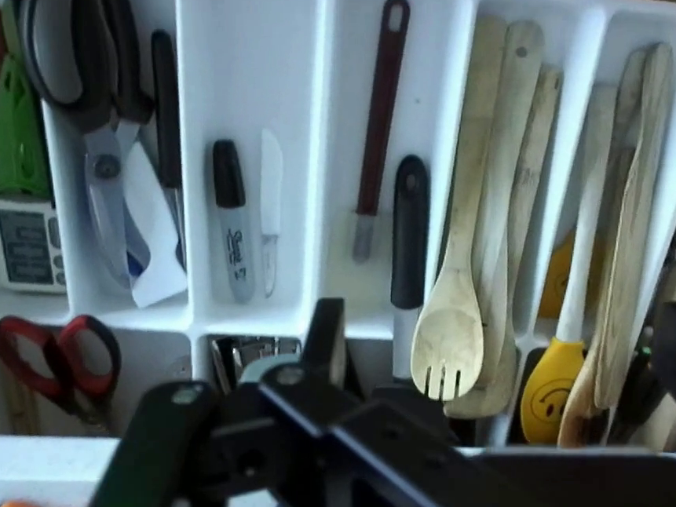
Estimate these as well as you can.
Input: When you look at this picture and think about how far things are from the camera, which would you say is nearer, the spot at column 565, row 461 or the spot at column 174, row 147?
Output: spot at column 565, row 461
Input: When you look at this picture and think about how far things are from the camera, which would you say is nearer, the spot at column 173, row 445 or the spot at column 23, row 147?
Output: spot at column 173, row 445
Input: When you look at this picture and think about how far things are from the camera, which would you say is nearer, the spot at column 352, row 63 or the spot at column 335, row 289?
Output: spot at column 352, row 63
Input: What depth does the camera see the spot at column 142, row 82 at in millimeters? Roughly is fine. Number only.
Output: 429
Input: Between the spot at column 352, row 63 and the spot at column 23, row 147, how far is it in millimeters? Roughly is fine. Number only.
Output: 252
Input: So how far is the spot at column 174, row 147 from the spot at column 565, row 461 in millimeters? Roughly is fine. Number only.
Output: 396
